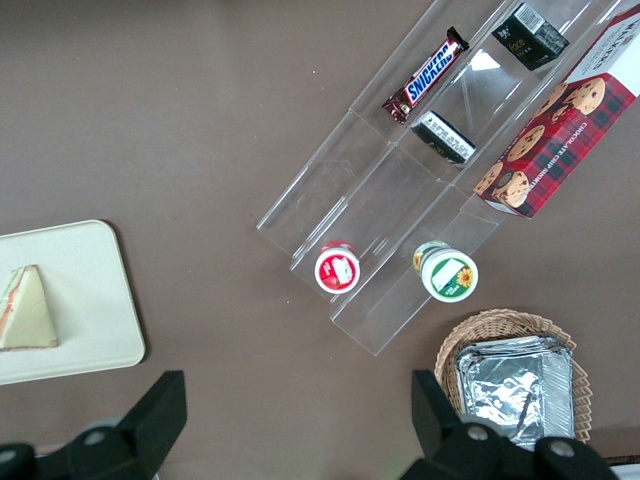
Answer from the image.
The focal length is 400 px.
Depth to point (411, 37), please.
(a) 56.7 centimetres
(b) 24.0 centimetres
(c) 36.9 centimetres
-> a
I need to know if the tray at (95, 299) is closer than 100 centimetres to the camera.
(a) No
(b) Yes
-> b
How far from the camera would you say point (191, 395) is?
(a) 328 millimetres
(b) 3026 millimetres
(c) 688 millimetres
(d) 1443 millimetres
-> c
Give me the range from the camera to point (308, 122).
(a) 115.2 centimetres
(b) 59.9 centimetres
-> b
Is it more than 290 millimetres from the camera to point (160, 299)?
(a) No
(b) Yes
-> b
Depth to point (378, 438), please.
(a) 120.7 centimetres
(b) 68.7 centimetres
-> b
